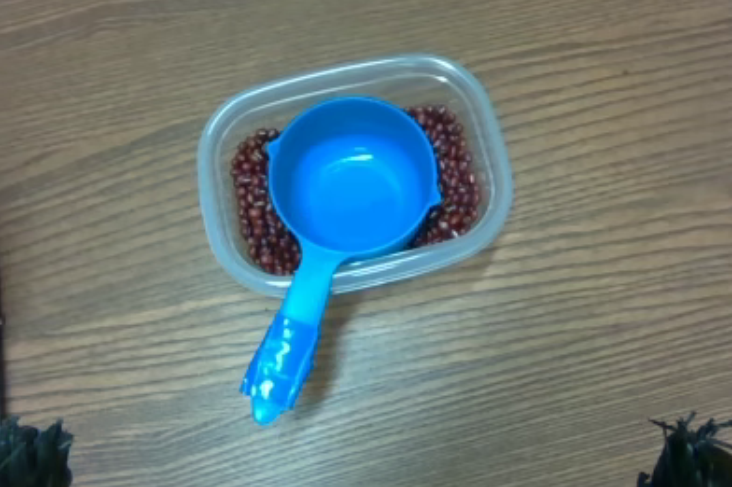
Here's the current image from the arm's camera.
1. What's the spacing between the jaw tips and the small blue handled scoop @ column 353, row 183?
278 mm.
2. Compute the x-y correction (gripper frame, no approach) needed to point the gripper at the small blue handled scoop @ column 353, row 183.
8 mm to the left; 49 mm down.
